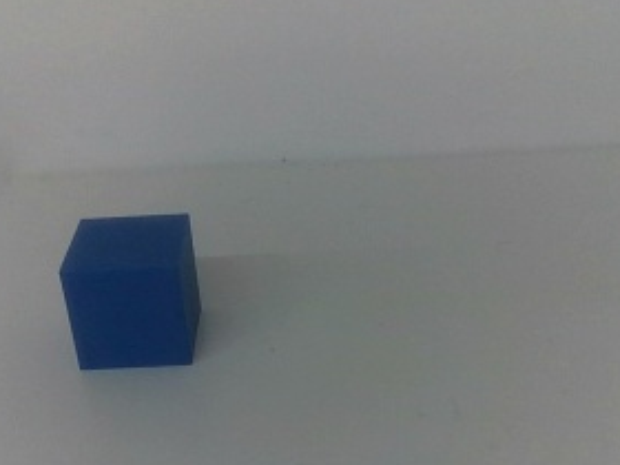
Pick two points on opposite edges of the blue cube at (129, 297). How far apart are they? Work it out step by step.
Physical size ≈ 6.7 cm
Edge pixels: (126, 218), (133, 366)
Apparent size = √((133 − 126)² + (366 − 218)²) = 148 px
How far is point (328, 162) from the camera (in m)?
0.617
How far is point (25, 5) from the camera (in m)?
0.570
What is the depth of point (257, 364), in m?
0.436
